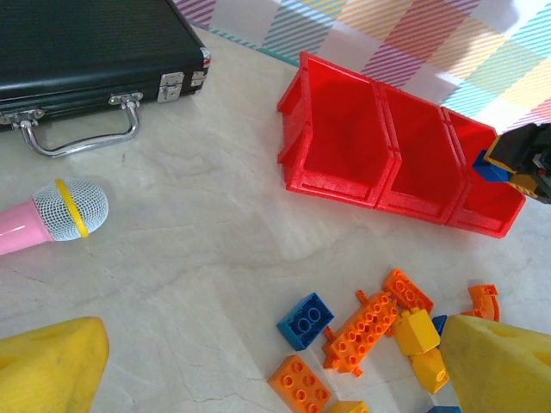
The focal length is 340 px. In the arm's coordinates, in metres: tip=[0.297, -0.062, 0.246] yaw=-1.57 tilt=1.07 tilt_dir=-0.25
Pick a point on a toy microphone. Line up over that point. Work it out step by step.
Toy microphone: pixel (67, 210)
Where the gripper would land: (154, 391)
Gap right in the picture ~ -0.093 m
Gap up in the picture ~ 0.117 m
Picture right, in the arm's axes = (cos(yaw), sin(yaw)) = (cos(-1.57), sin(-1.57)) = (0.001, -1.000)
Picture up, in the arm's axes = (-sin(yaw), cos(yaw)) = (1.000, 0.001)
Move = gap right * picture right + gap up * picture up = -0.093 * (0.001, -1.000) + 0.117 * (1.000, 0.001) = (0.117, 0.093) m
Goal = tip + move = (0.297, -0.062) + (0.117, 0.093) = (0.414, 0.031) m
Distance to move = sqrt(0.117**2 + 0.093**2) = 0.149 m
Lined up to begin with (within 0.02 m)? 0.149 >= 0.02, so no
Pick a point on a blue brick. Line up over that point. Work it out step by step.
Blue brick: pixel (311, 316)
Where the gripper would land: (154, 391)
Gap right in the picture ~ 0.137 m
Gap up in the picture ~ 0.069 m
Picture right, in the arm's axes = (cos(yaw), sin(yaw)) = (cos(-1.57), sin(-1.57)) = (0.001, -1.000)
Picture up, in the arm's axes = (-sin(yaw), cos(yaw)) = (1.000, 0.001)
Move = gap right * picture right + gap up * picture up = 0.137 * (0.001, -1.000) + 0.069 * (1.000, 0.001) = (0.069, -0.137) m
Goal = tip + move = (0.297, -0.062) + (0.069, -0.137) = (0.366, -0.199) m
Distance to move = sqrt(0.069**2 + (-0.137)**2) = 0.153 m
Lined up to begin with (within 0.02 m)? 0.153 >= 0.02, so no
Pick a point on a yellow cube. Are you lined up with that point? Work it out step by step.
Yellow cube: pixel (414, 330)
Where the gripper would land: (154, 391)
Gap right in the picture ~ 0.252 m
Gap up in the picture ~ 0.061 m
Picture right, in the arm's axes = (cos(yaw), sin(yaw)) = (cos(-1.57), sin(-1.57)) = (0.001, -1.000)
Picture up, in the arm's axes = (-sin(yaw), cos(yaw)) = (1.000, 0.001)
Move = gap right * picture right + gap up * picture up = 0.252 * (0.001, -1.000) + 0.061 * (1.000, 0.001) = (0.061, -0.252) m
Goal = tip + move = (0.297, -0.062) + (0.061, -0.252) = (0.358, -0.314) m
Distance to move = sqrt(0.061**2 + (-0.252)**2) = 0.259 m
Lined up (within 0.02 m)? 0.259 >= 0.02, so no
